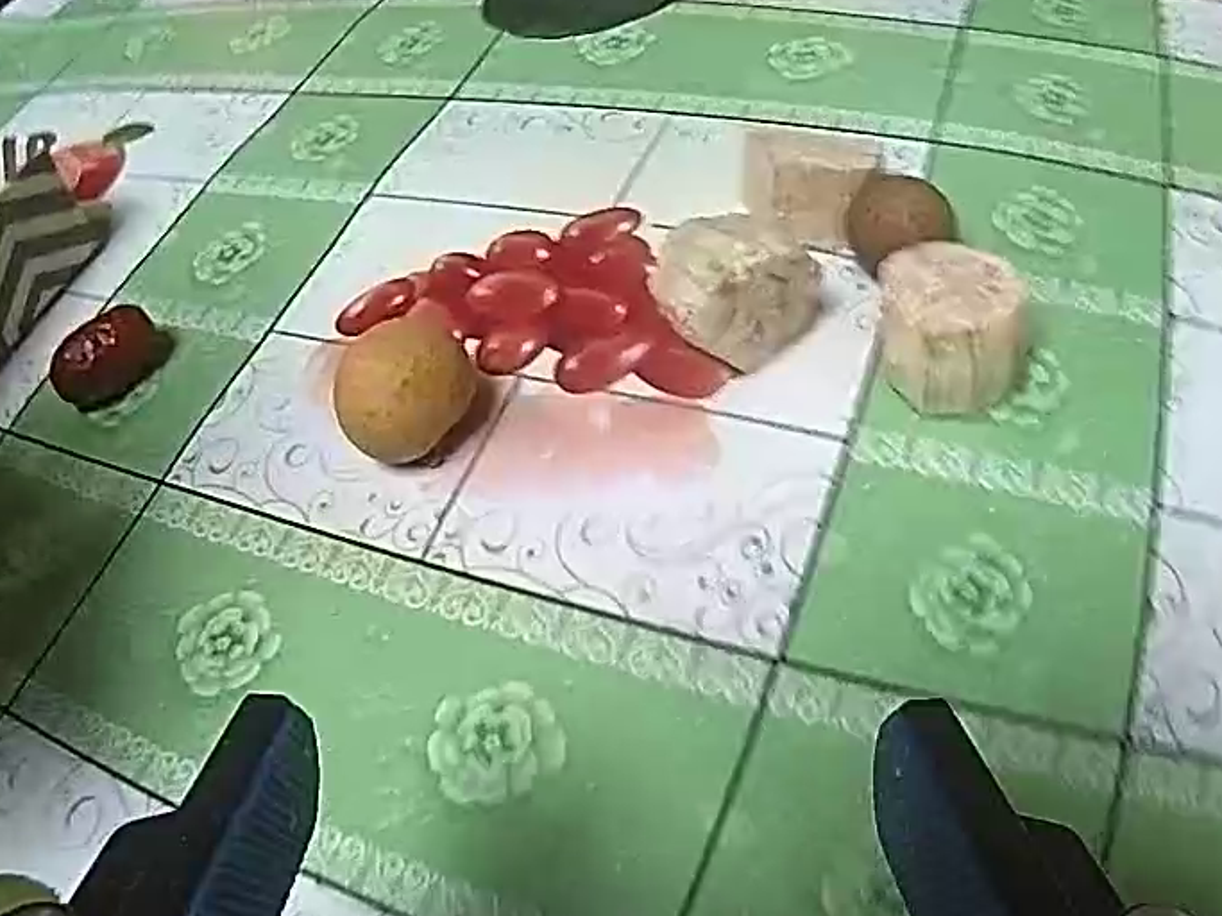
From the image, the width of the brown fruit is estimated at 28 mm.
From the viewpoint of this photo, the date is 240 mm away.
The real-world distance between the date at (110, 356) and the brown fruit at (405, 387) is approximately 88 mm.
